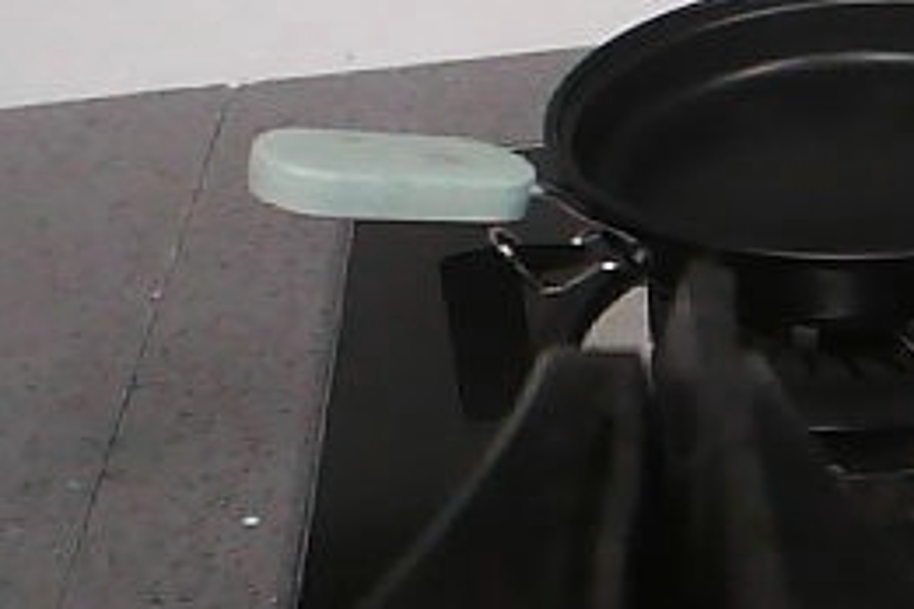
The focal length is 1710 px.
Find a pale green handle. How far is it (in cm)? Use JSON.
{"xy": [337, 176], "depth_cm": 35.8}
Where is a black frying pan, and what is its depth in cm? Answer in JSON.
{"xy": [891, 145], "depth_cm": 47.8}
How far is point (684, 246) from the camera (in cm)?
38.2
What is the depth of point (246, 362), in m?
0.52
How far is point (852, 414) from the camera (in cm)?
41.5
